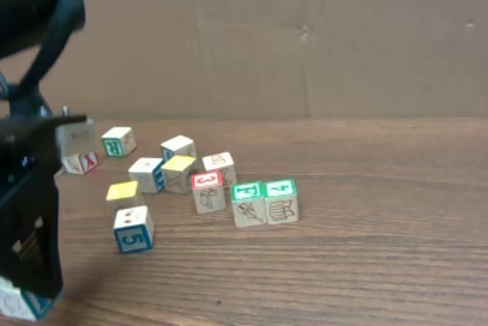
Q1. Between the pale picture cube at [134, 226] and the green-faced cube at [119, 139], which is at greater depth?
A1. The green-faced cube is farther.

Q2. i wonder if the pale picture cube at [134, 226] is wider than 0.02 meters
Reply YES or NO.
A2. YES

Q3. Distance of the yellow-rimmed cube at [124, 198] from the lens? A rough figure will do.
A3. 0.46 meters, roughly.

